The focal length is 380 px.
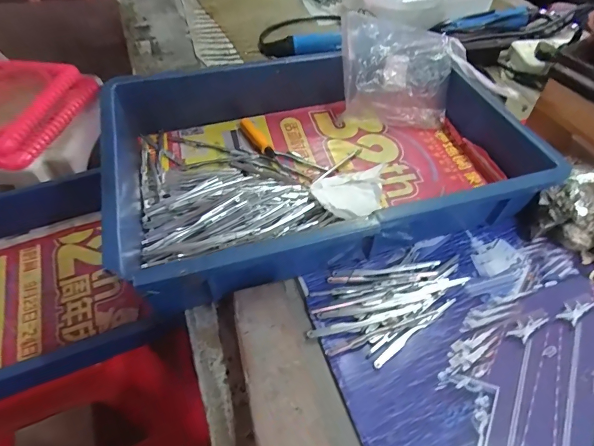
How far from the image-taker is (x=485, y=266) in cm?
38.0

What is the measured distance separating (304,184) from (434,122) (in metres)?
0.22

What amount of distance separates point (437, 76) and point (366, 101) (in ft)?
0.32

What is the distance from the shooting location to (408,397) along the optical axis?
0.30 meters

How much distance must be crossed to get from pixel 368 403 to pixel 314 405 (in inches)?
2.09

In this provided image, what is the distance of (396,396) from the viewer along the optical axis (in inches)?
11.84

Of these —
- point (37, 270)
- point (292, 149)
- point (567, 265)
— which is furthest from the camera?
point (37, 270)

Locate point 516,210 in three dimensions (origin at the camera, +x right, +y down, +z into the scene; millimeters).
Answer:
(244, -14, 406)

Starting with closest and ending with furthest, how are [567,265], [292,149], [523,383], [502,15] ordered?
1. [523,383]
2. [567,265]
3. [292,149]
4. [502,15]

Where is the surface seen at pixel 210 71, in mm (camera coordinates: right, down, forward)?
(-103, -183, 466)

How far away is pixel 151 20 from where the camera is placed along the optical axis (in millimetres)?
737

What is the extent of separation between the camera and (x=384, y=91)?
498mm

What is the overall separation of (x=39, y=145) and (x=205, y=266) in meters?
0.82

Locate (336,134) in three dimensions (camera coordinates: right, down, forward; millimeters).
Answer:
(54, -118, 507)

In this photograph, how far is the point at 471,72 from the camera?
0.47 meters

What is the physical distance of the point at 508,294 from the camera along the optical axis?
0.36m

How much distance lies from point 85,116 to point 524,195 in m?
0.93

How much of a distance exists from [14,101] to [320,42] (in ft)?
2.70

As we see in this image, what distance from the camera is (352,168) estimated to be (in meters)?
0.46

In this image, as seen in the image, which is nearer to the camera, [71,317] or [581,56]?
[581,56]

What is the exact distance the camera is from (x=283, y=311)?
318 millimetres

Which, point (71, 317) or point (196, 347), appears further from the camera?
point (71, 317)
